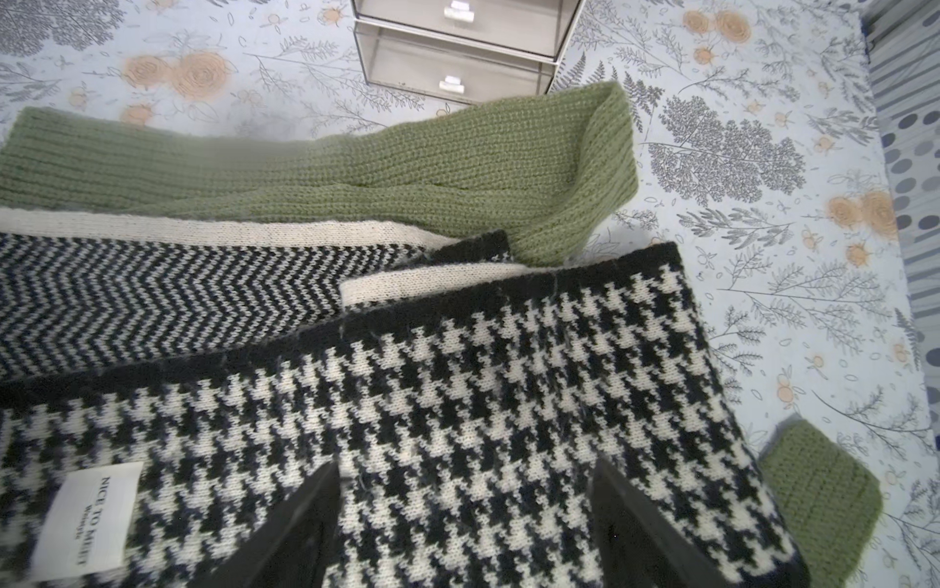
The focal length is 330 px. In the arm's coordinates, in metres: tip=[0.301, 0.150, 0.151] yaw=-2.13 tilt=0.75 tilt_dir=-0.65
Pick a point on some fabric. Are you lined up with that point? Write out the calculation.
Fabric: pixel (465, 397)
Going straight down, the gripper lands at: (452, 440)
Offset right in the image: about 0.007 m
Offset up in the image: about 0.022 m
Image right, in the arm's axes = (cos(yaw), sin(yaw)) = (cos(-2.13), sin(-2.13)) = (-0.531, -0.848)
Image up, in the arm's axes = (-sin(yaw), cos(yaw)) = (0.848, -0.531)
Move = offset right * image right + offset up * image up = 0.007 * (-0.531, -0.848) + 0.022 * (0.848, -0.531) = (0.015, -0.018) m
New position = tip + move = (0.301, 0.150) + (0.015, -0.018) = (0.316, 0.132) m
Length of the move = sqrt(0.015^2 + (-0.018)^2) = 0.023 m
Lined up (within 0.02 m)? 0.023 >= 0.02, so no
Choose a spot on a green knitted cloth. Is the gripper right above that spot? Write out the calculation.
Green knitted cloth: pixel (524, 166)
Going straight down, the gripper lands at: (452, 440)
Offset right in the image: about 0.058 m
Offset up in the image: about 0.194 m
Image right, in the arm's axes = (cos(yaw), sin(yaw)) = (cos(-2.13), sin(-2.13)) = (-0.531, -0.848)
Image up, in the arm's axes = (-sin(yaw), cos(yaw)) = (0.848, -0.531)
Move = offset right * image right + offset up * image up = 0.058 * (-0.531, -0.848) + 0.194 * (0.848, -0.531) = (0.134, -0.152) m
New position = tip + move = (0.301, 0.150) + (0.134, -0.152) = (0.435, -0.002) m
Length of the move = sqrt(0.134^2 + (-0.152)^2) = 0.203 m
Lined up (within 0.02 m)? 0.203 >= 0.02, so no
